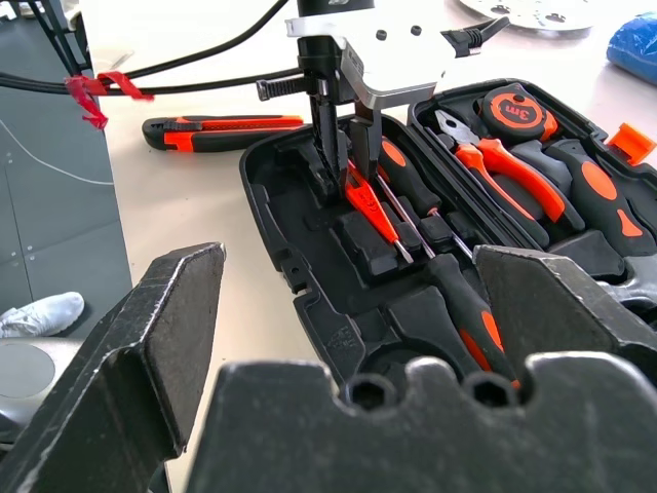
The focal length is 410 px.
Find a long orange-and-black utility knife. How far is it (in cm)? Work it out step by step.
Location: (186, 134)
Endpoints: (223, 116), (223, 151)
Size in pixels = 151 − 116 = 35 px
True size ≈ 3.1 cm
Depth = focal length × true size ÷ size in pixels = 410 × 3.1 ÷ 35 = 36.3 cm
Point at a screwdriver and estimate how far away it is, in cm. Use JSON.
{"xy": [359, 192], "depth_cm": 28.8}
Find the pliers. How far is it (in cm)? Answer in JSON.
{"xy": [485, 156], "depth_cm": 31.3}
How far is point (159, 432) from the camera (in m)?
0.068
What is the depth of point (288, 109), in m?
0.395
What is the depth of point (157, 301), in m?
0.066
